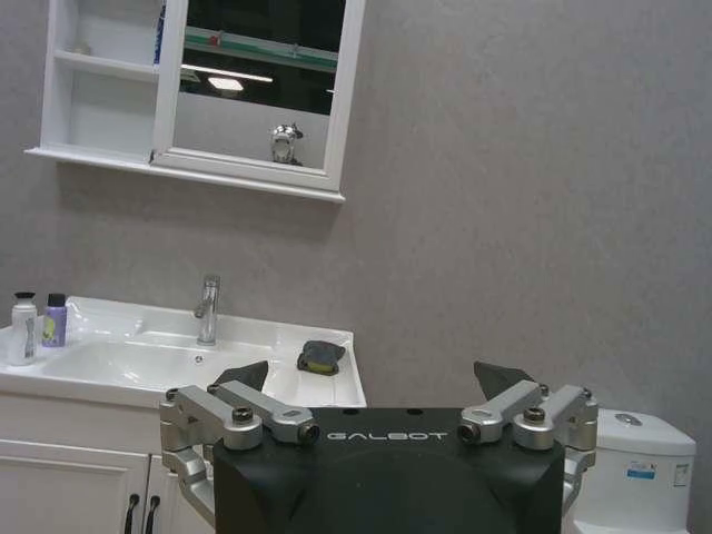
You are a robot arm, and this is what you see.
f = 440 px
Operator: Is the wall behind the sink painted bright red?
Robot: No, the wall behind the sink is grey.
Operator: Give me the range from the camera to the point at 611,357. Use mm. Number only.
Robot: 1214
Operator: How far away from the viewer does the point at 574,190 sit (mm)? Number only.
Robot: 1152
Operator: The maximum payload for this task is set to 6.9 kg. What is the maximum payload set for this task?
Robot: 6.9 kg
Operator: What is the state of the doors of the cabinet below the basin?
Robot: They are shut.
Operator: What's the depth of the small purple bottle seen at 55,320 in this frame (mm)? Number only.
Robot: 933
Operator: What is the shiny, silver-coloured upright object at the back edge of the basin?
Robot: It is a tap.
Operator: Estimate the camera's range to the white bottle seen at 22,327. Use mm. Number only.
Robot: 827
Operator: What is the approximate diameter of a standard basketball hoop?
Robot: A standard basketball hoop is approximately 46 centimetres in diameter.
